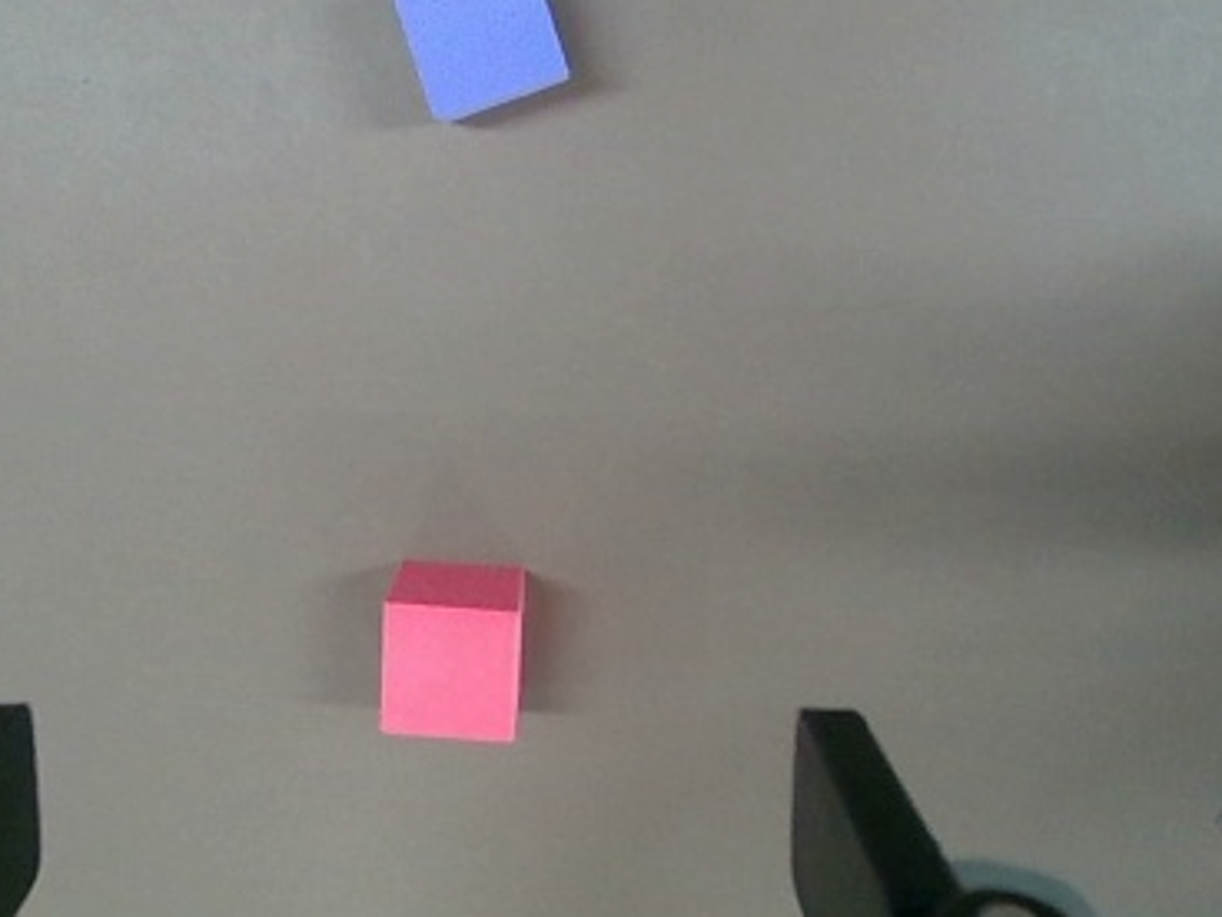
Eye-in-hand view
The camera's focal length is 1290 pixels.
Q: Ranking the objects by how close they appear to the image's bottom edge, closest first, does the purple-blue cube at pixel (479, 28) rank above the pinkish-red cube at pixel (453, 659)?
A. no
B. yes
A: A
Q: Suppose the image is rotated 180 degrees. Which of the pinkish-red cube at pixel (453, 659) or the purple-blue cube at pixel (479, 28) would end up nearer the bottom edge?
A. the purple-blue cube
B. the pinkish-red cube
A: A
